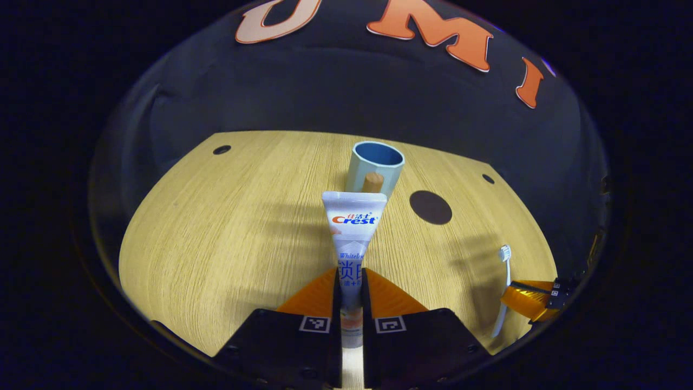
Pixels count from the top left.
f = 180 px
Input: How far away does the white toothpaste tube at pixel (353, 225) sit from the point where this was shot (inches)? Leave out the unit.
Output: 5.4
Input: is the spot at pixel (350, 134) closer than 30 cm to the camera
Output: no
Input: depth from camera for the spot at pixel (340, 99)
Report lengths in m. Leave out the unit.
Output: 0.455
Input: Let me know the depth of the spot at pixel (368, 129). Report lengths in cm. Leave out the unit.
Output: 53.4
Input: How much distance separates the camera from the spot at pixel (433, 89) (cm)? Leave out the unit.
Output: 38.0
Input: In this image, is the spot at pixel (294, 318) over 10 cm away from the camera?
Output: no
